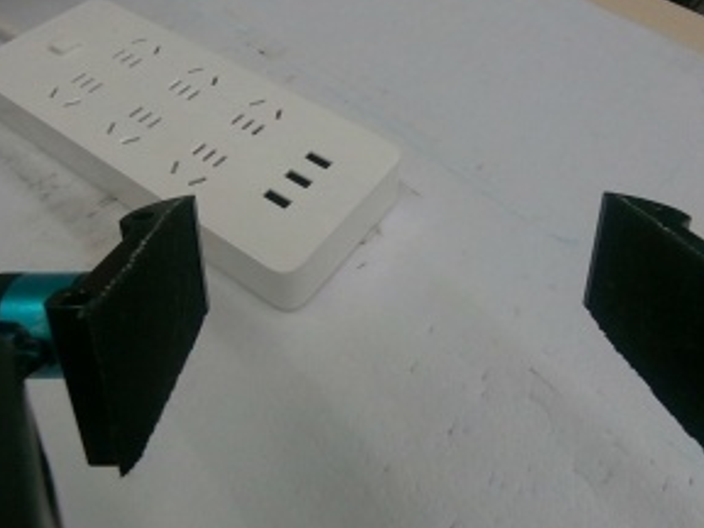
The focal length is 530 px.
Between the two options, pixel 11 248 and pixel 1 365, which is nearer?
pixel 1 365

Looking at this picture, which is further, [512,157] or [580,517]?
[512,157]

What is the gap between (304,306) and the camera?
226 millimetres

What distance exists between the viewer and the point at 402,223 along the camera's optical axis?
0.830ft

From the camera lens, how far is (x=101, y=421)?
7.6 cm

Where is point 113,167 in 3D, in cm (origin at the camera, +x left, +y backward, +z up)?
(10.4, -23.0, 4.2)

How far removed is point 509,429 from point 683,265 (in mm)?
130

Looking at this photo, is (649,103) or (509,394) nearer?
(509,394)

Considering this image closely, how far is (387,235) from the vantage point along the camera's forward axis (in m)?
0.248

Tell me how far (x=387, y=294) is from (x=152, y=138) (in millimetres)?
127

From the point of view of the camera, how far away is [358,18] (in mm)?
352

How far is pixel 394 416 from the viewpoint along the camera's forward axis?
20.1 cm

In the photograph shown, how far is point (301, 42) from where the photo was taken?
0.333 metres

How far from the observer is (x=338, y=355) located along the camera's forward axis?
0.702 feet

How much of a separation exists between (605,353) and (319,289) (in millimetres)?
122

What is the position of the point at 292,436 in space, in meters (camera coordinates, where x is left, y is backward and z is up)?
(0.022, -0.196, -0.063)

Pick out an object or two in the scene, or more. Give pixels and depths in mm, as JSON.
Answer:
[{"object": "strip", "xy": [191, 135], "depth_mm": 241}]

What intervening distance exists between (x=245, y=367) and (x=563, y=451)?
123 mm
